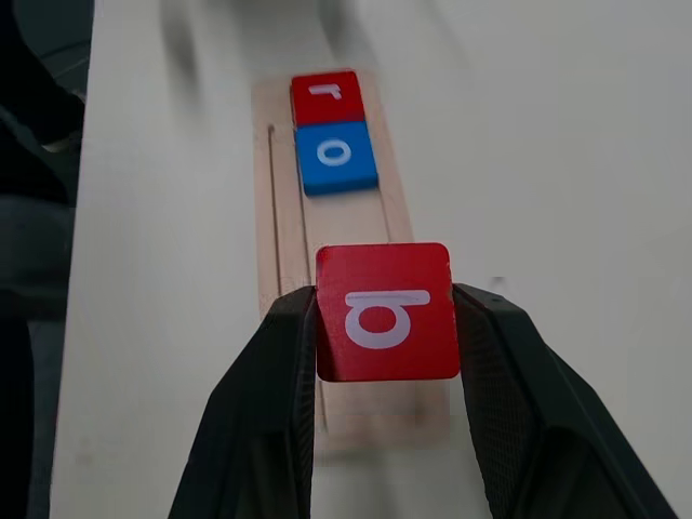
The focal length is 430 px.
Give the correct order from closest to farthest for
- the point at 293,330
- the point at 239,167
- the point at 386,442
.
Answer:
the point at 293,330 < the point at 386,442 < the point at 239,167

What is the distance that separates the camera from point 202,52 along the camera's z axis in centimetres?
21.9

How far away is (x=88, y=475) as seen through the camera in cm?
14.7

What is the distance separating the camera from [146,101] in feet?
0.683

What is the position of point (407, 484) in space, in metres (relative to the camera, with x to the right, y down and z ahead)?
(0.022, 0.076, 0.142)

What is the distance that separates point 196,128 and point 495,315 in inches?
6.80

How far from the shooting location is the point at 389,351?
3.69 inches

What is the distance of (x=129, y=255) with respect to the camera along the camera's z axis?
17.8 cm

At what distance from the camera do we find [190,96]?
20.8 cm

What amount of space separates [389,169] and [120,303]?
0.125 metres

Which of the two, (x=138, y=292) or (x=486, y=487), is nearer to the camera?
(x=486, y=487)

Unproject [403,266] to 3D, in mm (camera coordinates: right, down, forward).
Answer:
(15, 2, 101)

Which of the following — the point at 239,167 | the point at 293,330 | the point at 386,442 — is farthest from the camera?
the point at 239,167

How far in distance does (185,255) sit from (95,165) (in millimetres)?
67

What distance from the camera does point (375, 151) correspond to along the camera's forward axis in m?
0.190

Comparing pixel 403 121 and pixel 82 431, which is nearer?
pixel 82 431

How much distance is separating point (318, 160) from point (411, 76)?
7.3 cm

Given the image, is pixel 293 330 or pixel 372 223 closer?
pixel 293 330

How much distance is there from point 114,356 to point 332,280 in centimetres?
11.1

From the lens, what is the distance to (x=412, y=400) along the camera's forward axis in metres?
0.152

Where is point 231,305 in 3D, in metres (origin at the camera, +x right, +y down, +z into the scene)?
(-0.043, 0.018, 0.168)

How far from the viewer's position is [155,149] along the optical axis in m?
0.197
